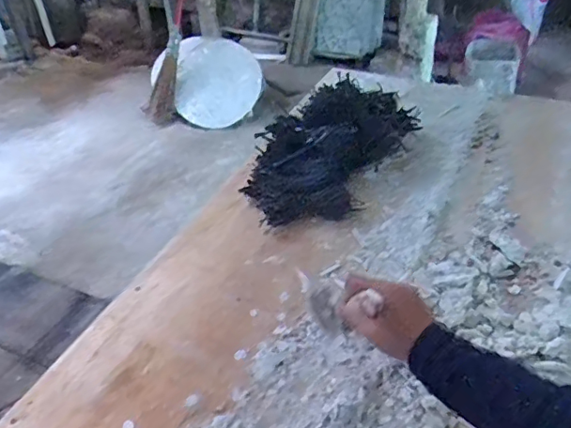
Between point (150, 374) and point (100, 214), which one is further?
point (100, 214)

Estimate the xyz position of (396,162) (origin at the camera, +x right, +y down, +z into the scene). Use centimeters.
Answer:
(21.5, -9.9, 102.6)

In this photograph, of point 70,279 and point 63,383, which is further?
point 70,279

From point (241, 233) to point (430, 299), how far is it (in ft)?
1.051

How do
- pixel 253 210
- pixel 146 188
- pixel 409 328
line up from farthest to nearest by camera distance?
pixel 146 188 → pixel 253 210 → pixel 409 328

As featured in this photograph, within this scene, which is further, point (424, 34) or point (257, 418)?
point (424, 34)

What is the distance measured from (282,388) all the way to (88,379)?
0.807ft

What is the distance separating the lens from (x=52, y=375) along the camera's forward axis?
0.694 meters

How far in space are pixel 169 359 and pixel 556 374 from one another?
484 mm

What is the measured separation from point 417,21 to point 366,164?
1415mm

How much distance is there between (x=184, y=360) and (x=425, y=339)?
1.106ft

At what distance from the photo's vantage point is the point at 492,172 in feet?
3.204

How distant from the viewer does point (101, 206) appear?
2310 mm

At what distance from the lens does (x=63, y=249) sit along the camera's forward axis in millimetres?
2108

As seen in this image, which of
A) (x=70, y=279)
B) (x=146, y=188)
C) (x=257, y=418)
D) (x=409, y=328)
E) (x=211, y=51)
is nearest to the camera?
(x=409, y=328)

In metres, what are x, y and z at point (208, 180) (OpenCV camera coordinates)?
(-0.326, -0.142, 2.282)

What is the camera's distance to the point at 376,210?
0.902m

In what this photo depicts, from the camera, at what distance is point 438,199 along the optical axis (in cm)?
92.1

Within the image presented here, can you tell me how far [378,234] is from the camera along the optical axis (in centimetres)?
86.2

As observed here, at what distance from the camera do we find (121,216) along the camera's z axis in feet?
7.370

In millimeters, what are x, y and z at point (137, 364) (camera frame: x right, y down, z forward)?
(-193, 197, 702)

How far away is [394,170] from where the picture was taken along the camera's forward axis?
3.374 ft

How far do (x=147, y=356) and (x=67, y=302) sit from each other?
567 mm
